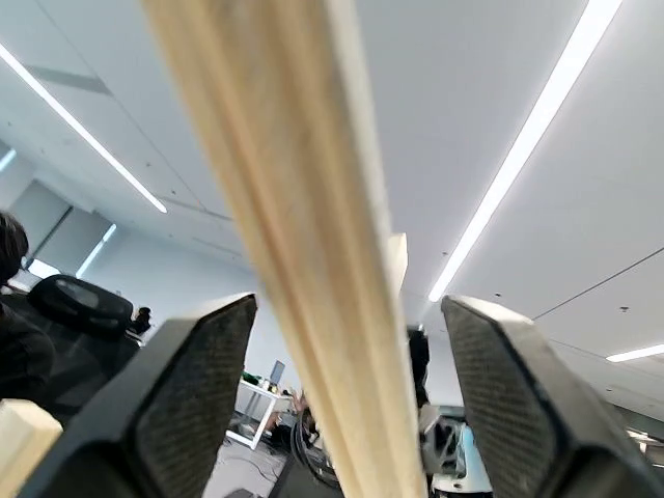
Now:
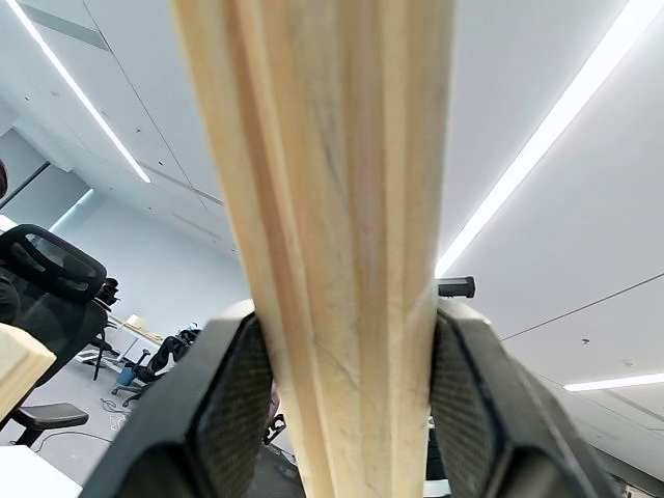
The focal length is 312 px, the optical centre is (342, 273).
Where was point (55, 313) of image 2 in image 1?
[92, 352]
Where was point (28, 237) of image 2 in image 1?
[58, 284]
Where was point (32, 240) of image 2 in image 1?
[62, 286]
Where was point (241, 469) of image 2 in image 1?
on the gripper
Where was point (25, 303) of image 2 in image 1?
[63, 347]
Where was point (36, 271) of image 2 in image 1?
[69, 315]
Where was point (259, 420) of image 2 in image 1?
on the gripper
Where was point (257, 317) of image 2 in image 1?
on the gripper
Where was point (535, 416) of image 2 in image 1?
on the gripper
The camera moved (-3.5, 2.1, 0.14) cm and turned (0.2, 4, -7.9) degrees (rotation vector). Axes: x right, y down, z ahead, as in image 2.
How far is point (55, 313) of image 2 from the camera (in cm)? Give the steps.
Same point in image 1: (92, 352)
Lens distortion: small
With the camera's turn undone = (92, 352) rotated by (-0.2, -4, 7.9) degrees = (45, 319)
Disparity in x = 45 - 55 = -10 px
Pixels from centre = 45 - 342 = -297 px
Depth = (focal length * move right - pixels from centre * move ahead) / disparity = (312 * (-3.5) - (-297) * 0.14) / (-10) = (-1092 - (-41.58)) / (-10) = -1050.42 / (-10) = 105.0 cm
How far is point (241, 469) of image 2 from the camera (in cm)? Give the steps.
Same point in image 1: it moves with the camera, so can't triangulate
Depth: about 7.0 cm
